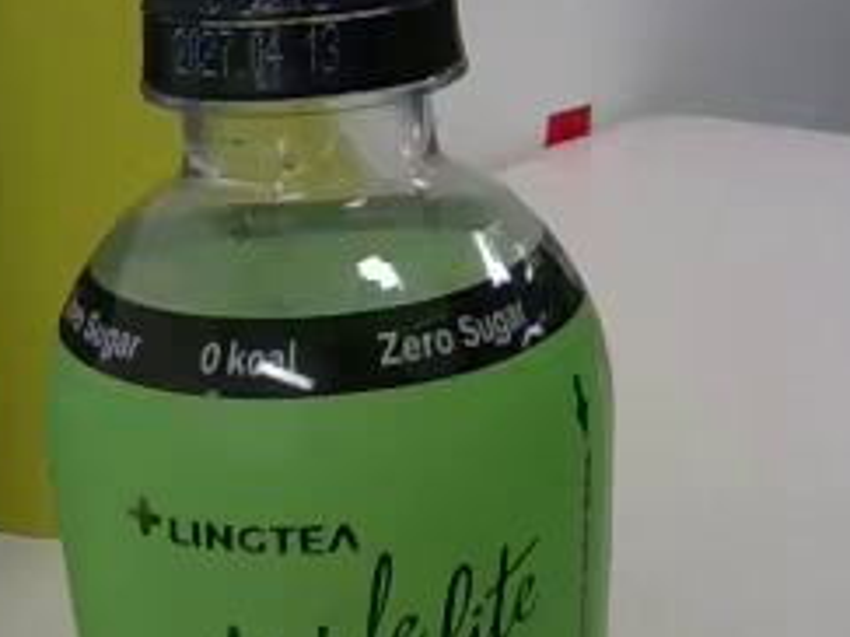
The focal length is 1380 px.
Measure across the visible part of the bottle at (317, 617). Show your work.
Physical size ≈ 5.7 cm
Opposite edges: (78, 617), (603, 617)
Apparent size = 603 − 78 = 525 px
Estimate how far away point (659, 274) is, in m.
0.600
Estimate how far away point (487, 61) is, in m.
0.732
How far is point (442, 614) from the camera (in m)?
0.134
